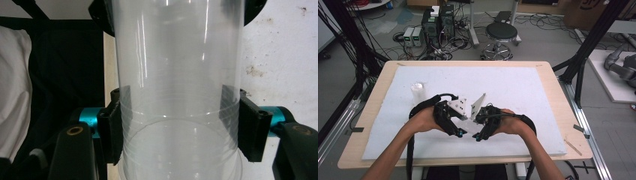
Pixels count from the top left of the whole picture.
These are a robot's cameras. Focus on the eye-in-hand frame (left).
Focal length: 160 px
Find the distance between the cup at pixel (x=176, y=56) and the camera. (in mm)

Roughly 56 millimeters from the viewpoint.

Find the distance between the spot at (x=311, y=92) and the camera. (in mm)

Roughly 199 millimeters from the viewpoint.

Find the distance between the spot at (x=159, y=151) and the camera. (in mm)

Roughly 62 millimeters from the viewpoint.

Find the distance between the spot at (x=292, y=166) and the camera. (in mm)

Roughly 48 millimeters from the viewpoint.

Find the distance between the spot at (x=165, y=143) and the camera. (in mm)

Roughly 61 millimeters from the viewpoint.

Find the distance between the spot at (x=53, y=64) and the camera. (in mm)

Roughly 339 millimeters from the viewpoint.

